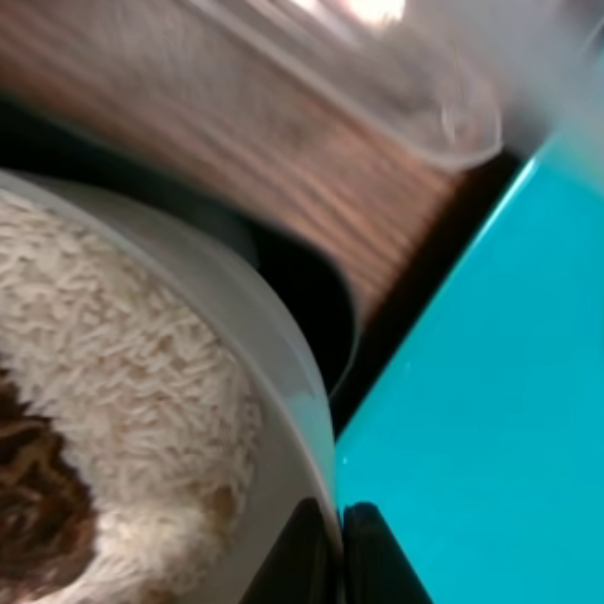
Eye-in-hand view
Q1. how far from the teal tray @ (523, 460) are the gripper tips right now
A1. Something like 16.6 cm.

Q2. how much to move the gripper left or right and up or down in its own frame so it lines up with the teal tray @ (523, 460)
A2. Move the gripper 7.5 cm right and 8.6 cm down.

